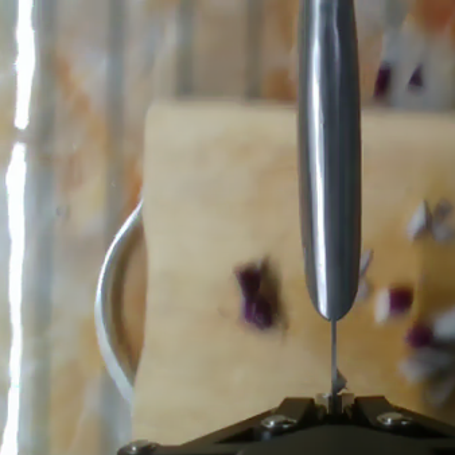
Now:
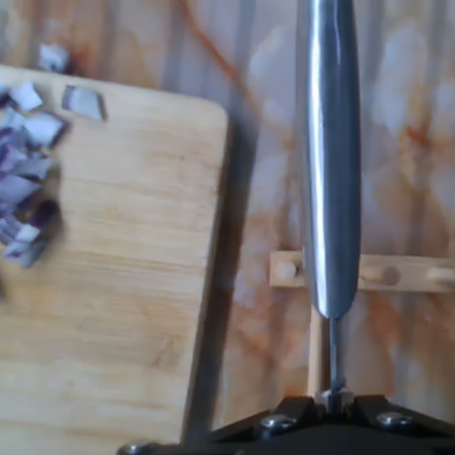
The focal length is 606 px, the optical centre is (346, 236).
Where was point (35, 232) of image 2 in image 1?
out of view
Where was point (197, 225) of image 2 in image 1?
out of view
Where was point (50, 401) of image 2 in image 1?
out of view
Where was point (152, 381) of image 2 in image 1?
out of view
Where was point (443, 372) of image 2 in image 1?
out of view
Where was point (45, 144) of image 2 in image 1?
out of view
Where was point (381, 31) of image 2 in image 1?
out of view
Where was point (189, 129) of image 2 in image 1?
out of view
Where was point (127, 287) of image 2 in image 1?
out of view
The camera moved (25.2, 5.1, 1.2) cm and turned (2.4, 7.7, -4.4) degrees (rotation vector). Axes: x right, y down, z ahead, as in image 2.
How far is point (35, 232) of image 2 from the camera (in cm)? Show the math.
Same point in image 1: out of view, so can't triangulate
Depth by eye ≈ 32.9 cm
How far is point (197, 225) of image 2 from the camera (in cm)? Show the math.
Same point in image 1: out of view, so can't triangulate
Depth by eye ≈ 35.0 cm
